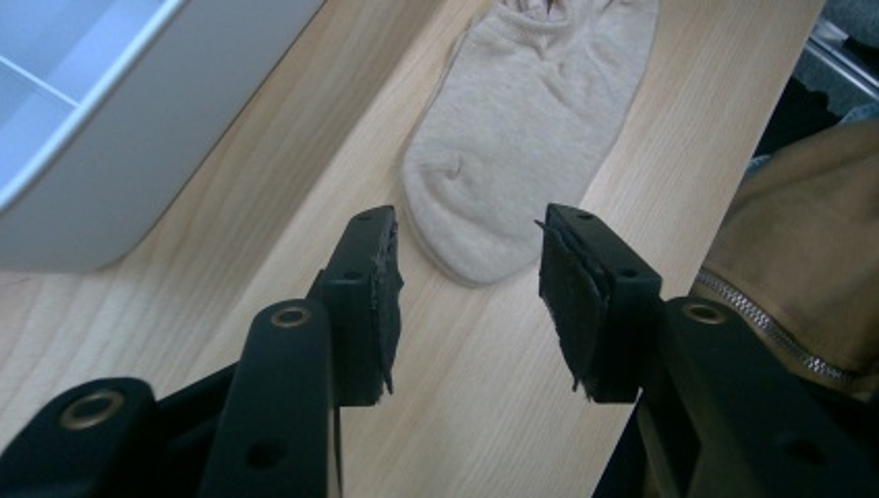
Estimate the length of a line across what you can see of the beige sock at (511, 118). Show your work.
Actual span ≈ 8.5 cm
Edges: (442, 84), (600, 161)
Span in pixels = √((600 − 442)² + (161 − 84)²) = 176 px
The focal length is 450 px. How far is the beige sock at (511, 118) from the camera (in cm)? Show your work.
Distance from the camera = focal length × actual span ÷ span in pixels = 450 × 8.5 ÷ 176 = 21.7 cm
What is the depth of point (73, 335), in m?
0.18
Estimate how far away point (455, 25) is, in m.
0.22
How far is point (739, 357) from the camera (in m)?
0.06
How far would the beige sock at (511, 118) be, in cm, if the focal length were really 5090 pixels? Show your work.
Distance from the camera = focal length × actual span ÷ span in pixels = 5090 × 8.5 ÷ 176 = 245.8 cm
